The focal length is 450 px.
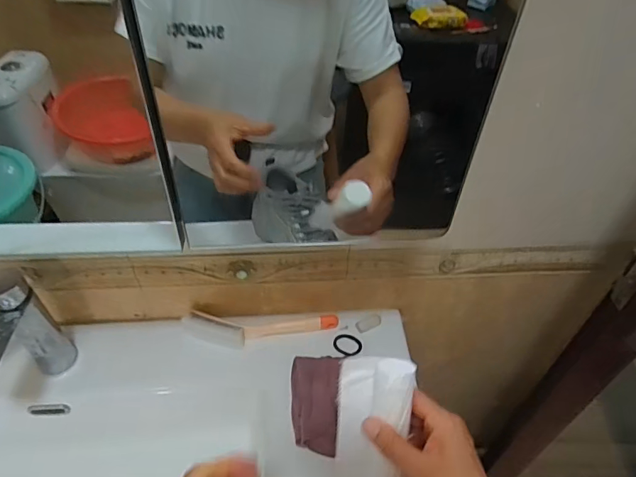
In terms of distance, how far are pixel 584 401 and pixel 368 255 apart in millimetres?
415

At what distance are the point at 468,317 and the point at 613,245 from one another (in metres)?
0.256

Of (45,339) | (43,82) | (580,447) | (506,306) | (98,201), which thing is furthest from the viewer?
(98,201)

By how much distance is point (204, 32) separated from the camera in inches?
27.50

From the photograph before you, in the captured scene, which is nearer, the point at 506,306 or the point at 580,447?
the point at 506,306

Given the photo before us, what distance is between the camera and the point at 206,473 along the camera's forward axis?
1.010 feet

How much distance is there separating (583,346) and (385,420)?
40.6cm

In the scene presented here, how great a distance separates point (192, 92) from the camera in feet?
2.501

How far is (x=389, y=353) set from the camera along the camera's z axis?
0.691 metres

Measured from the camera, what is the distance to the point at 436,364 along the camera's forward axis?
35.02 inches

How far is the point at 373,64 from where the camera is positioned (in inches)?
29.05

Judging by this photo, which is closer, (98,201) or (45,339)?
(45,339)

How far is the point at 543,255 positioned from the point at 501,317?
0.172 meters

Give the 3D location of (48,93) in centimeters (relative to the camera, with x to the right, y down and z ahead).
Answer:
(-92.6, -49.9, 156.8)

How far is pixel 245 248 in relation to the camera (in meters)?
0.631

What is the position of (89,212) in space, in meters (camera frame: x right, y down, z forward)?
(-0.911, -0.103, 1.813)

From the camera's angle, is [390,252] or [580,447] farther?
[580,447]

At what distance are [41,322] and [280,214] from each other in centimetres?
36.5

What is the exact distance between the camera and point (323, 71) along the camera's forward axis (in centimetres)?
77.9

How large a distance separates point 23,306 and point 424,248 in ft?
1.690

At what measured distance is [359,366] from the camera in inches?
15.01

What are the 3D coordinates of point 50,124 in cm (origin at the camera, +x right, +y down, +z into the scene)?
(-93.9, -39.9, 159.7)

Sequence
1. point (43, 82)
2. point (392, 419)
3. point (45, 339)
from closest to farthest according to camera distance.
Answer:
point (392, 419) → point (45, 339) → point (43, 82)
